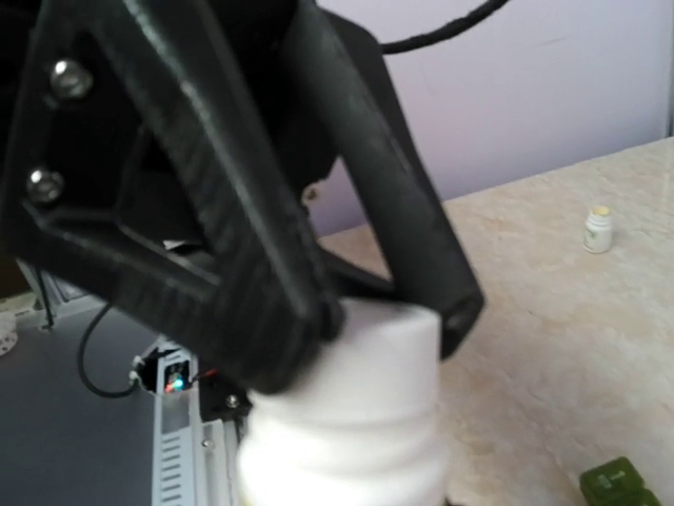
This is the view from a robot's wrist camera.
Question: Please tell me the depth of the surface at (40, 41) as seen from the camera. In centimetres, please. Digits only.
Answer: 8.1

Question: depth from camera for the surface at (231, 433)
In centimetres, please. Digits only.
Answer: 46.7

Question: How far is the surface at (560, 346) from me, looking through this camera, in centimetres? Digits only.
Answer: 47.5

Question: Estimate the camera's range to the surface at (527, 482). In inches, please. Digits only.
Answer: 14.6

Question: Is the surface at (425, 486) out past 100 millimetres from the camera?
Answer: no

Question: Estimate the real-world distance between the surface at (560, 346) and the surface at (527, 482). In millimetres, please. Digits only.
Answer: 150

